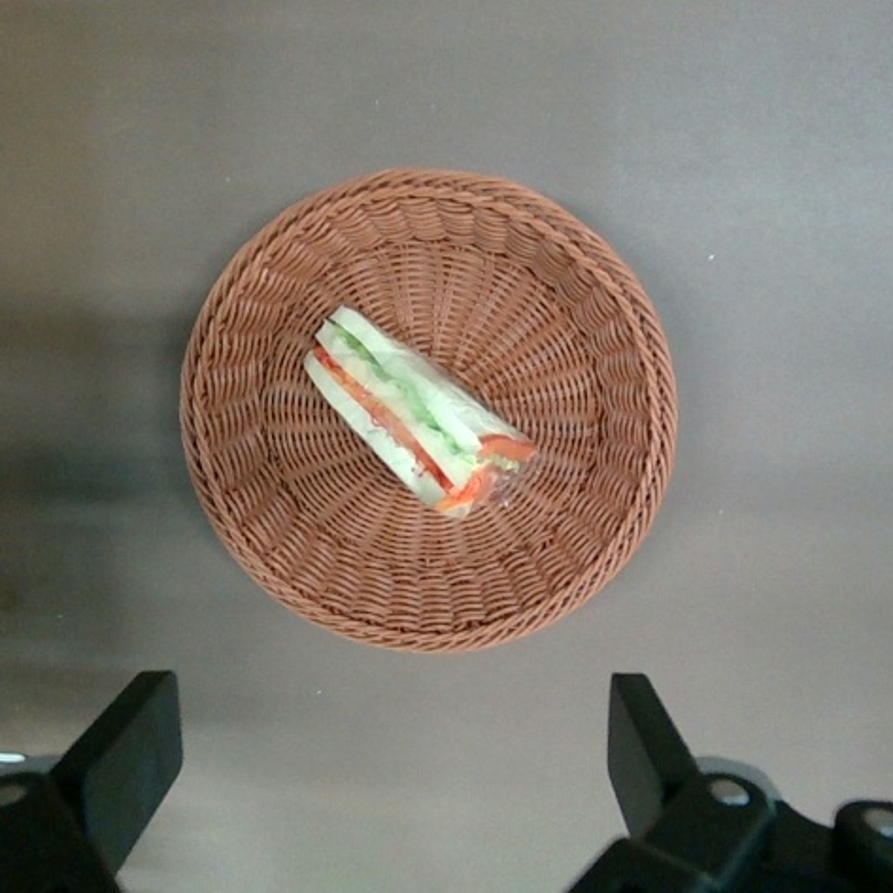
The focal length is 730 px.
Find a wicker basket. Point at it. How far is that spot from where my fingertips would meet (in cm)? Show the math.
Where the fingertips would meet: pixel (400, 684), depth ~ 16.3 cm
Wicker basket: pixel (252, 486), depth ~ 47.4 cm
Forward = object depth - fingertip depth = 47.4 - 16.3 = 31.1 cm
Right of the fingertips ~ -11.9 cm
Down from the fingertips ~ -2.9 cm
Distance = sqrt(forward**2 + right**2 + down**2) = sqrt(31.1**2 + (-11.9)**2 + (-2.9)**2) = 33.4 cm
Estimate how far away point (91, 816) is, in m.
0.113
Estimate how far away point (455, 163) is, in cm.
44.0
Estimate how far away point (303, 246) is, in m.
0.419
